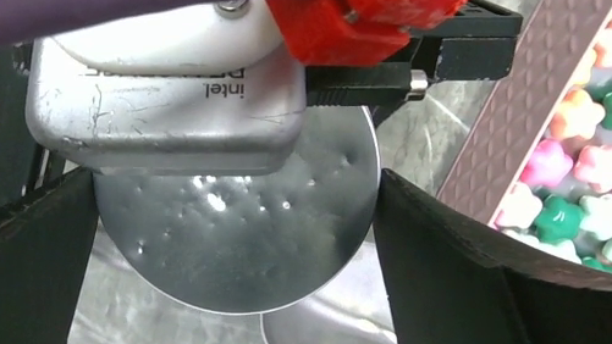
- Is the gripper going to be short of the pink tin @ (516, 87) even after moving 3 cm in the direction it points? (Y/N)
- Y.
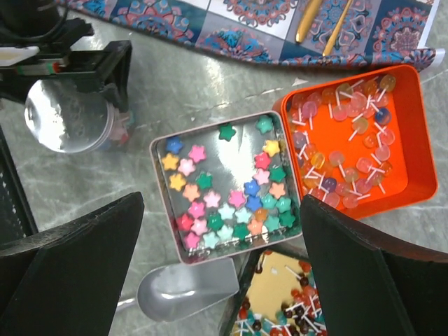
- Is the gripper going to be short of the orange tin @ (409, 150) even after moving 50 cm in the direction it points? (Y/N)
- N.
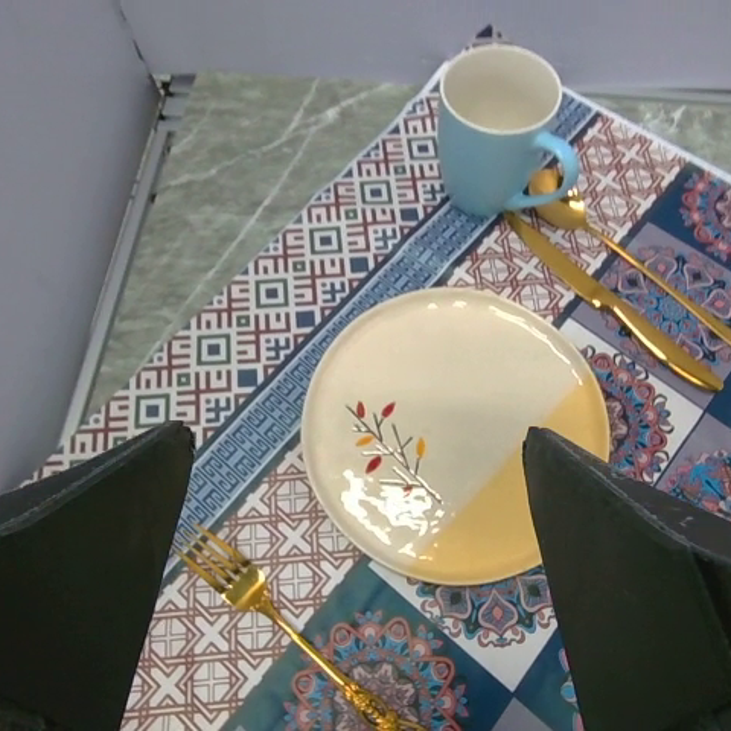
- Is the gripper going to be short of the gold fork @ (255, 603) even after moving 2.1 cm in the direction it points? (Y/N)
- Y.
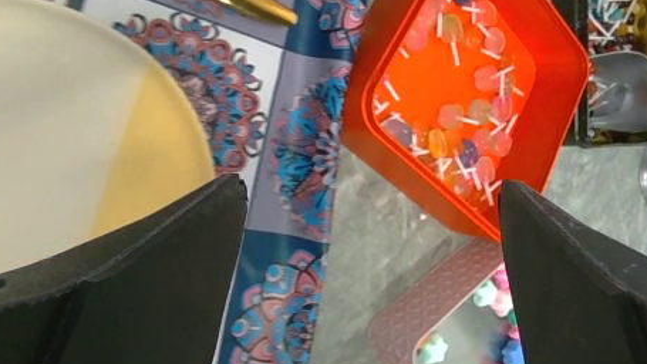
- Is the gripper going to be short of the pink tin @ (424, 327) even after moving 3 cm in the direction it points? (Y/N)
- Y.
